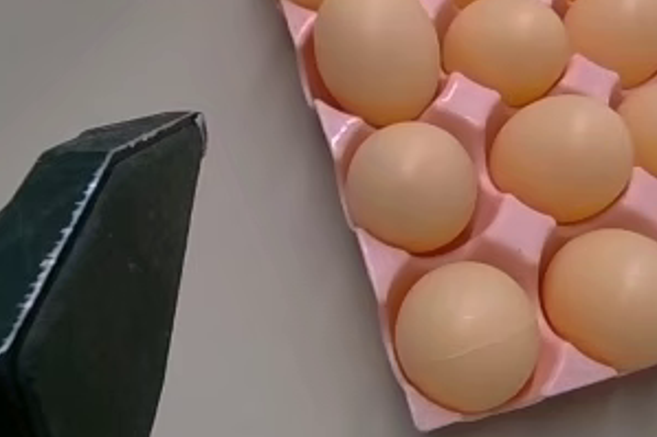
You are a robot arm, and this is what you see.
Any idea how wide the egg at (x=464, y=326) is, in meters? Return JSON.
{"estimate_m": 0.039}

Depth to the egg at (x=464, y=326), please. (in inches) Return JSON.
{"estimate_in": 8.7}

